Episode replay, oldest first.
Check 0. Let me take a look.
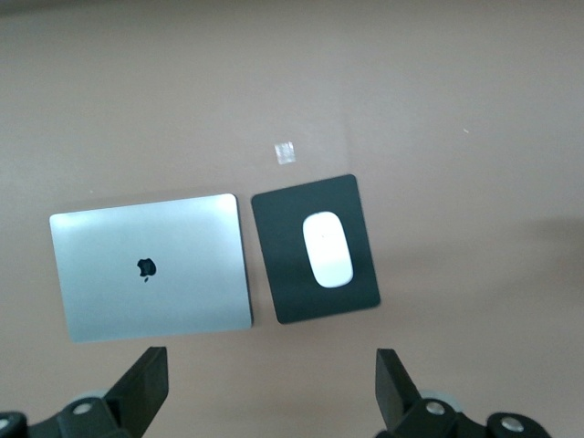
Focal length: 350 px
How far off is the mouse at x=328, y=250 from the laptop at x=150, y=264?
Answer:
27.8 cm
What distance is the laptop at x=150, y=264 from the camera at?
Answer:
55.1 cm
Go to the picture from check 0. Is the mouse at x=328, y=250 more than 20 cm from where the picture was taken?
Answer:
yes
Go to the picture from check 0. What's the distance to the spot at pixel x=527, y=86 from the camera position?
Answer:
49.7 cm
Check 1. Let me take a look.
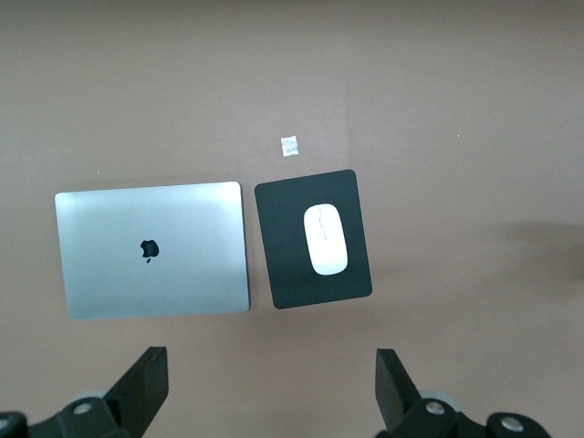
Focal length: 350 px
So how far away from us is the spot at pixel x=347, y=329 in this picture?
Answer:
58.3 cm
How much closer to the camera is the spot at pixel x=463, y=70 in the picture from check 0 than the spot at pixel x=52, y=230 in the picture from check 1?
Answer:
8.2 cm
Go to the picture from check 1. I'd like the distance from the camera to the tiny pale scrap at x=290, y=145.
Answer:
56.0 cm
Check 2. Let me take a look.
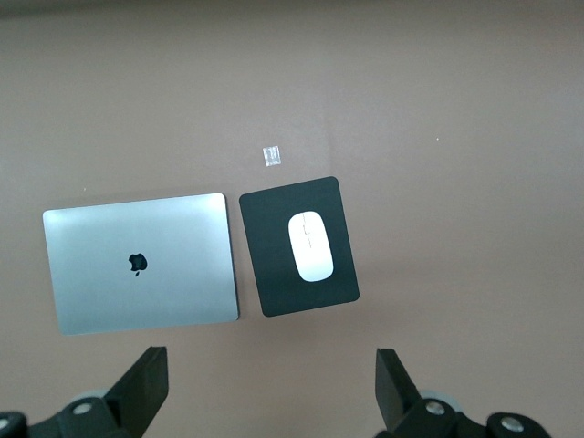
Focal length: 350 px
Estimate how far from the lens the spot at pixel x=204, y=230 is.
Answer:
57.1 cm
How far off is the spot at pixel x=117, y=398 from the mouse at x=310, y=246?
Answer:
47.1 cm
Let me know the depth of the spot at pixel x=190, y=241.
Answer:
57.2 cm
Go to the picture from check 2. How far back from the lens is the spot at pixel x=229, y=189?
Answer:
57.5 cm
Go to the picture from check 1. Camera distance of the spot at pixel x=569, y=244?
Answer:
56.0 cm
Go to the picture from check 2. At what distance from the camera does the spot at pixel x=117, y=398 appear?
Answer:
11.4 cm
